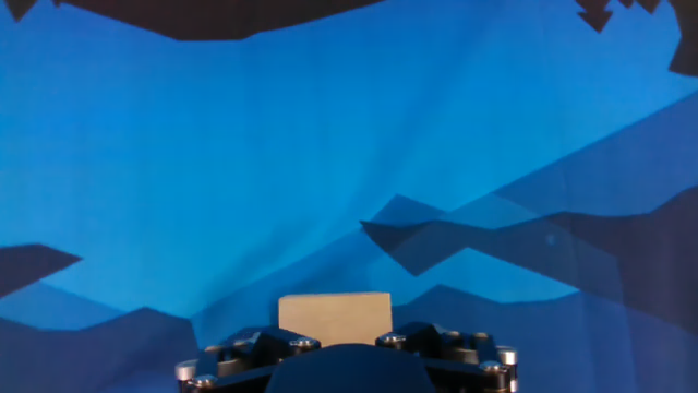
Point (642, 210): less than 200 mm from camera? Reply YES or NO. NO
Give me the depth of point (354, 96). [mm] 343
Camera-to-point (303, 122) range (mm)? 338
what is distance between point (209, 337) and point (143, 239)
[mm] 77
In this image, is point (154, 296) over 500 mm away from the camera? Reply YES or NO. NO
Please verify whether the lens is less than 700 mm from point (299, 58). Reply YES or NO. YES
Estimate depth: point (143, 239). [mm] 319
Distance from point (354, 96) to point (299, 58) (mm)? 47
